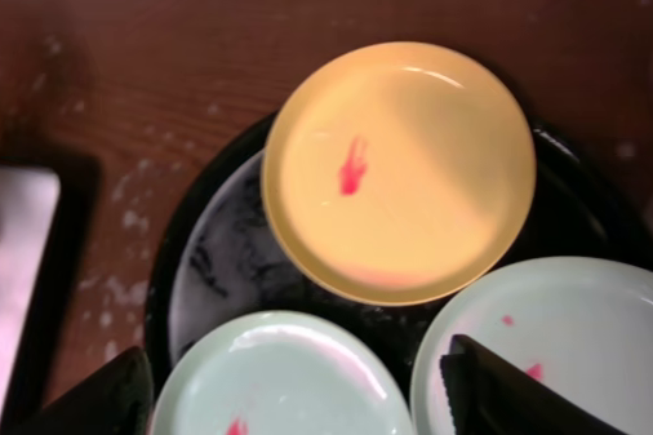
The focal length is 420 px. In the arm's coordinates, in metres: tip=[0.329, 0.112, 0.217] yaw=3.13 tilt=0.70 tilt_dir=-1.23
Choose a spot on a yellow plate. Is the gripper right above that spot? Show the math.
Yellow plate: pixel (398, 173)
Where the gripper would land: (373, 335)
Error right in the image ~ 0.025 m
Error up in the image ~ 0.116 m
Image right, in the arm's axes = (cos(yaw), sin(yaw)) = (cos(3.13), sin(3.13)) = (-1.000, 0.012)
Image up, in the arm's axes = (-sin(yaw), cos(yaw)) = (-0.012, -1.000)
Move = error right * image right + error up * image up = 0.025 * (-1.000, 0.012) + 0.116 * (-0.012, -1.000) = (-0.026, -0.116) m
Target = tip + move = (0.329, 0.112) + (-0.026, -0.116) = (0.303, -0.004) m
Distance to move = sqrt((-0.026)**2 + (-0.116)**2) = 0.119 m
Lined up (within 0.02 m)? 0.119 >= 0.02, so no
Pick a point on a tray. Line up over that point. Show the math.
Tray: pixel (226, 275)
Where the gripper would land: (373, 335)
Error right in the image ~ -0.117 m
Error up in the image ~ 0.047 m
Image right, in the arm's axes = (cos(yaw), sin(yaw)) = (cos(3.13), sin(3.13)) = (-1.000, 0.012)
Image up, in the arm's axes = (-sin(yaw), cos(yaw)) = (-0.012, -1.000)
Move = error right * image right + error up * image up = -0.117 * (-1.000, 0.012) + 0.047 * (-0.012, -1.000) = (0.116, -0.048) m
Target = tip + move = (0.329, 0.112) + (0.116, -0.048) = (0.445, 0.064) m
Distance to move = sqrt(0.116**2 + (-0.048)**2) = 0.126 m
Lined up before the move (within 0.02 m)? 0.126 >= 0.02, so no
